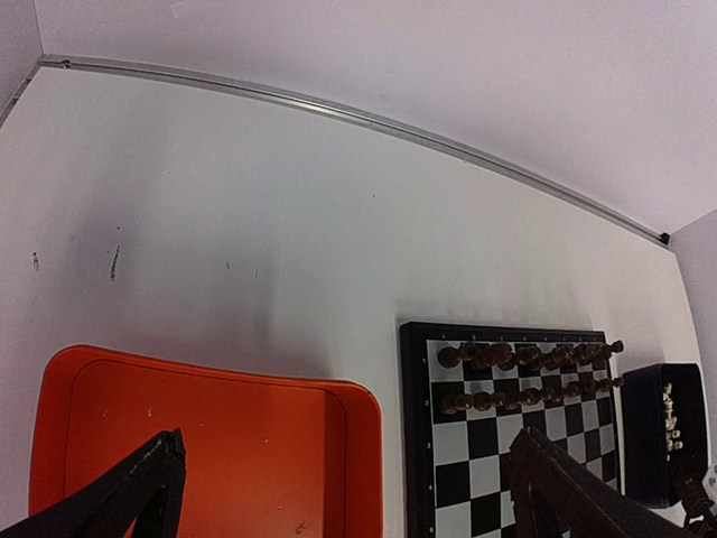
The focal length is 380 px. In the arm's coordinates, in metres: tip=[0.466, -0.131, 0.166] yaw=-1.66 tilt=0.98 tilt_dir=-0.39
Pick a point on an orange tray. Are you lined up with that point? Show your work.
Orange tray: at (285, 451)
Spot straight below the gripper: (249, 447)
Error right in the picture ≈ 0.023 m
Error up in the picture ≈ -0.001 m
Picture right, in the arm's axes = (cos(yaw), sin(yaw)) = (cos(-1.66), sin(-1.66)) = (-0.089, -0.996)
Picture up, in the arm's axes = (-sin(yaw), cos(yaw)) = (0.996, -0.089)
Move = error right × picture right + error up × picture up = 0.023 × (-0.089, -0.996) + (-0.001) × (0.996, -0.089) = (-0.003, -0.023) m
Target = tip + move = (0.466, -0.131) + (-0.003, -0.023) = (0.463, -0.154) m
Length of the move = √((-0.003)² + (-0.023)²) = 0.023 m
Lined up (within 0.02 m)? 0.023 ≥ 0.02, so no
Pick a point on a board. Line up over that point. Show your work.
Board: at (456, 453)
Spot straight below the gripper: (249, 447)
Error right in the picture ≈ 0.149 m
Error up in the picture ≈ -0.007 m
Picture right, in the arm's axes = (cos(yaw), sin(yaw)) = (cos(-1.66), sin(-1.66)) = (-0.089, -0.996)
Picture up, in the arm's axes = (-sin(yaw), cos(yaw)) = (0.996, -0.089)
Move = error right × picture right + error up × picture up = 0.149 × (-0.089, -0.996) + (-0.007) × (0.996, -0.089) = (-0.020, -0.148) m
Target = tip + move = (0.466, -0.131) + (-0.020, -0.148) = (0.446, -0.279) m
Length of the move = √((-0.020)² + (-0.148)²) = 0.149 m
Lined up before the move (within 0.02 m)? 0.149 ≥ 0.02, so no
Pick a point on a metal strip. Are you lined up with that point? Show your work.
Metal strip: at (183, 77)
Spot straight below the gripper: (249, 447)
Error right in the picture ≈ -0.111 m
Error up in the picture ≈ 0.321 m
Picture right, in the arm's axes = (cos(yaw), sin(yaw)) = (cos(-1.66), sin(-1.66)) = (-0.089, -0.996)
Picture up, in the arm's axes = (-sin(yaw), cos(yaw)) = (0.996, -0.089)
Move = error right × picture right + error up × picture up = -0.111 × (-0.089, -0.996) + 0.321 × (0.996, -0.089) = (0.330, 0.082) m
Target = tip + move = (0.466, -0.131) + (0.330, 0.082) = (0.796, -0.049) m
Length of the move = √(0.330² + 0.082²) = 0.340 m
Lined up (within 0.02 m)? 0.340 ≥ 0.02, so no
